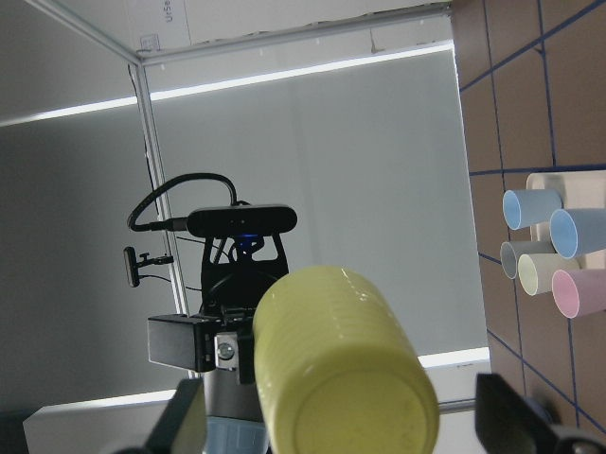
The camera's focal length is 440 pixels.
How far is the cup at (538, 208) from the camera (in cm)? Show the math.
True size ≈ 10.3 cm
Edge pixels: (503, 210), (560, 208)
Apparent size = √((560 − 503)² + (210 − 208)²) = 57 px
Depth = focal length × true size / apparent size = 440 × 10.3 / 57 = 79.5 cm
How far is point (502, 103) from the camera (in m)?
1.002
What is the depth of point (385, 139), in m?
2.177
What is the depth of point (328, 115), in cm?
218.1
